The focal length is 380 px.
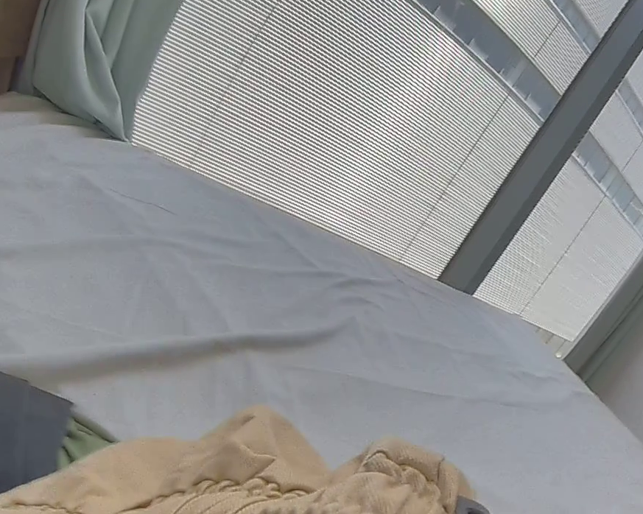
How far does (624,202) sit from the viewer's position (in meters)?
1.466

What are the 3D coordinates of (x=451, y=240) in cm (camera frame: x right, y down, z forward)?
(51.9, -7.5, 148.7)

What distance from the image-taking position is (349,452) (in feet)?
1.305

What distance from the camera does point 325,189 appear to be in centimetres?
125.3

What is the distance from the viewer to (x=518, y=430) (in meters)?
0.606

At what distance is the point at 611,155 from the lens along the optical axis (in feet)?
4.419

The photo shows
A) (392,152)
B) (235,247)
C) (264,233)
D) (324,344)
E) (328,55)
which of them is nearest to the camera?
(324,344)

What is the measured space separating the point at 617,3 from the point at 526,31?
1.806ft

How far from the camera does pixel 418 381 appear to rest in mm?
615

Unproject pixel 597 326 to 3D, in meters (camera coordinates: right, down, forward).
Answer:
(1.468, 0.355, 1.670)

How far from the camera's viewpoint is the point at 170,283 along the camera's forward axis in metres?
0.530

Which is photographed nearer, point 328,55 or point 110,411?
point 110,411

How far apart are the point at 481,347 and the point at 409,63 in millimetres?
889

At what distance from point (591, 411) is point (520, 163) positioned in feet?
3.267

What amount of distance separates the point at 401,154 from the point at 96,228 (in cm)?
96.9

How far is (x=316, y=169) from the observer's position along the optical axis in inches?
47.76

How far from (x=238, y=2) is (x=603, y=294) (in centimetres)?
208.4

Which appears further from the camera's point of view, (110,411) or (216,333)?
(216,333)

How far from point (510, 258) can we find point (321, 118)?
94.7 cm

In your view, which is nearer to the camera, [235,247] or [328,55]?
[235,247]

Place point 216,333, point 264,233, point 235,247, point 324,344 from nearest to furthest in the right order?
point 216,333 → point 324,344 → point 235,247 → point 264,233

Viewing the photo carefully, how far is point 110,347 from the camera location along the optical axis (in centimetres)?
36.4

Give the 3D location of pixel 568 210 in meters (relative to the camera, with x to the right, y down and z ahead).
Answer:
(1.044, -0.231, 1.422)
